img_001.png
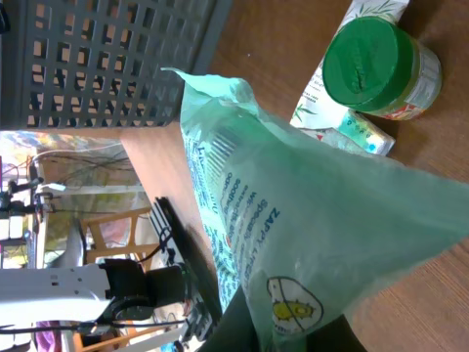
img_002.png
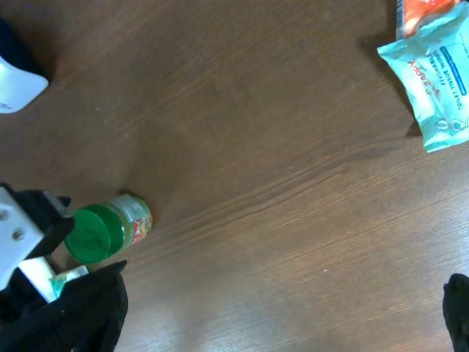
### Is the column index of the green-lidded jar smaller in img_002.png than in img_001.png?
Yes

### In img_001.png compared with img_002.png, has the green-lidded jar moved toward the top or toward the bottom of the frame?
Toward the top

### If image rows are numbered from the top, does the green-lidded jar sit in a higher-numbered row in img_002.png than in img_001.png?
Yes

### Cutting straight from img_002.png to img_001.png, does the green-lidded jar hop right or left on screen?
Right

